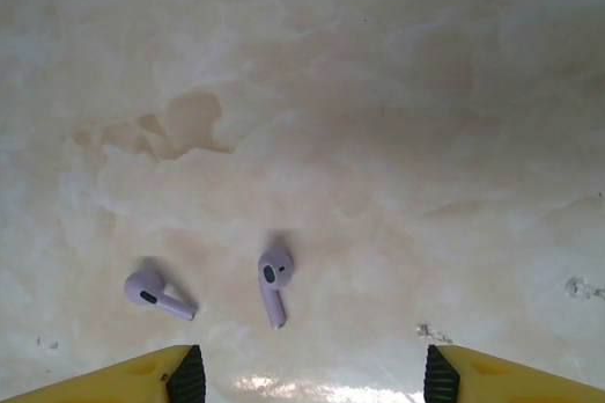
Should you shift left or right to be lined up with the earbud located at (274,263)?
Answer:
left
Advance the TCP 0.15 meters along its approach direction: would it remain short of the earbud located at (274,263)?
Answer:
no
